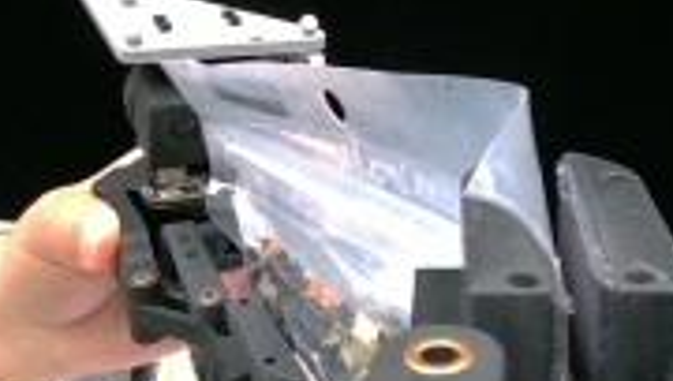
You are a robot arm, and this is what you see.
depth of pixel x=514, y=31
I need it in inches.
51.0
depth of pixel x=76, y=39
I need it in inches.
49.7
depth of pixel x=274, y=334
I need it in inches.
8.3
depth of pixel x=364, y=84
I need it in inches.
5.8
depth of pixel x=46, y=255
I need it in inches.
11.3
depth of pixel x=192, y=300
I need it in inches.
9.0
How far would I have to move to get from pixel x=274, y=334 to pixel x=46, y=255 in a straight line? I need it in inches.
4.4
